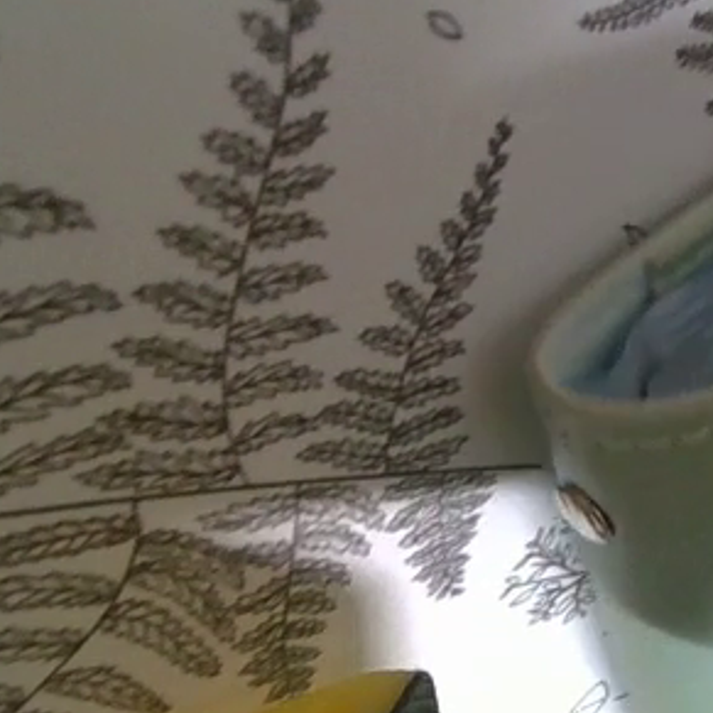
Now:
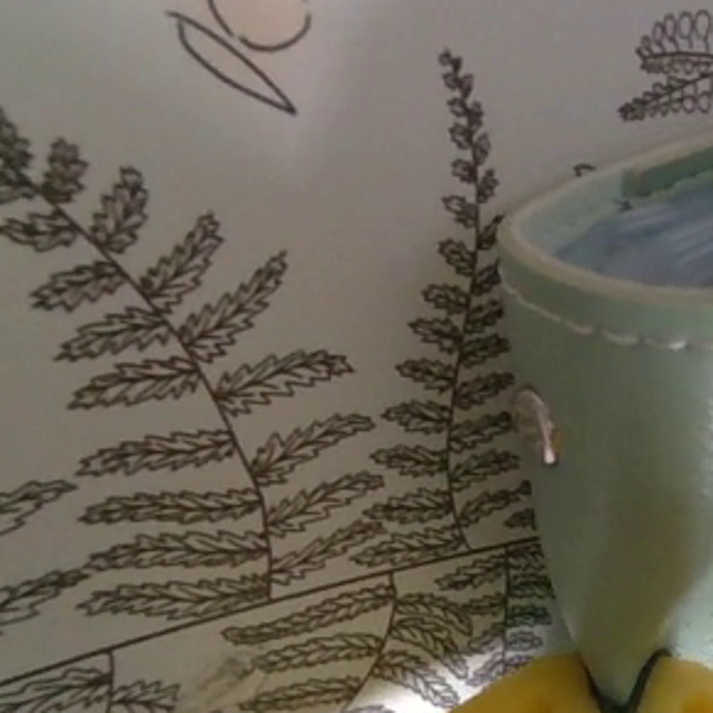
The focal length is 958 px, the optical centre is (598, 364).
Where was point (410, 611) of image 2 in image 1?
[159, 552]
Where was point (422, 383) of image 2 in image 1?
[194, 259]
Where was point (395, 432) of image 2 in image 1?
[151, 318]
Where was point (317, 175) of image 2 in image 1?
out of view
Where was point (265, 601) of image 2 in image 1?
out of view
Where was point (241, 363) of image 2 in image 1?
out of view
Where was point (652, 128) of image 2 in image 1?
out of view
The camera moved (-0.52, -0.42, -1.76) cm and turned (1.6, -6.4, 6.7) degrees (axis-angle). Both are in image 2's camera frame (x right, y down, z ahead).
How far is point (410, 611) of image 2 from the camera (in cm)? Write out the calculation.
Match in image 1: (159, 552)
Lens distortion: small
Without the rotation = (159, 552) rotated by (-1.6, 6.4, -6.7) degrees = (305, 614)
Shift in x = 305 - 410 = -105 px
Pixels from centre = 305 - 598 = -293 px
Depth = (focal length * move right - pixels from centre * move ahead) / shift = (958 * (-0.52) - (-293) * (-1.76)) / (-105) = (-498.16 - 515.68) / (-105) = -1013.84 / (-105) = 9.7 cm
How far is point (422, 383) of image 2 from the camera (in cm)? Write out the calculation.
Match in image 1: (194, 259)
Lens distortion: small
Without the rotation = (194, 259) rotated by (-1.6, 6.4, -6.7) degrees = (308, 329)
Shift in x = 308 - 422 = -114 px
Pixels from centre = 308 - 598 = -290 px
Depth = (focal length * move right - pixels from centre * move ahead) / shift = (958 * (-0.52) - (-290) * (-1.76)) / (-114) = (-498.16 - 510.4) / (-114) = -1008.56 / (-114) = 8.8 cm
